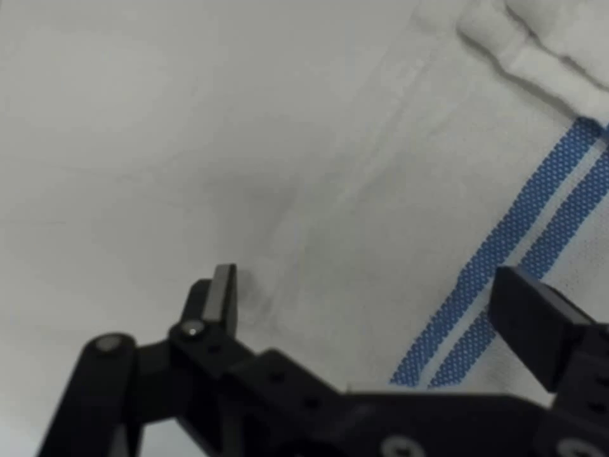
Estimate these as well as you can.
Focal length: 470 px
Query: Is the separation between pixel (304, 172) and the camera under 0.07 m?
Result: No
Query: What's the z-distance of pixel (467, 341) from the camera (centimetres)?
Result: About 17.4 cm
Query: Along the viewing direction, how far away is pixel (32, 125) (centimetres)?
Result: About 15.7 cm
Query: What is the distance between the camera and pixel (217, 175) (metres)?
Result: About 0.163 m
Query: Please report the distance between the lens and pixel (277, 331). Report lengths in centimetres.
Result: About 17.0 cm
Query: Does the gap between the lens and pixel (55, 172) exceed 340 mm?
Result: No
